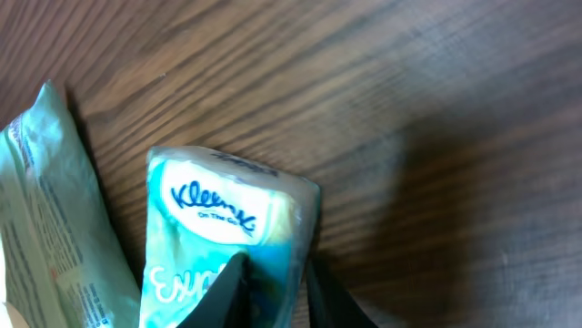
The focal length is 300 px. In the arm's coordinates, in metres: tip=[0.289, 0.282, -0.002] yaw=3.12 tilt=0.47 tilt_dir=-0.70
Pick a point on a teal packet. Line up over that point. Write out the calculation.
Teal packet: pixel (231, 206)
Going straight down, the gripper lands at: (287, 271)
Offset right in the picture ≈ -0.012 m
Offset up in the picture ≈ 0.023 m
Picture right, in the arm's axes = (cos(yaw), sin(yaw)) = (cos(3.12), sin(3.12)) = (-1.000, 0.022)
Picture up, in the arm's axes = (-sin(yaw), cos(yaw)) = (-0.022, -1.000)
Move = offset right × picture right + offset up × picture up = -0.012 × (-1.000, 0.022) + 0.023 × (-0.022, -1.000) = (0.011, -0.023) m
Target = tip + move = (0.289, 0.282) + (0.011, -0.023) = (0.300, 0.259) m
Length of the move = √(0.011² + (-0.023)²) = 0.025 m
Lined up to begin with (within 0.02 m)? 0.025 ≥ 0.02, so no
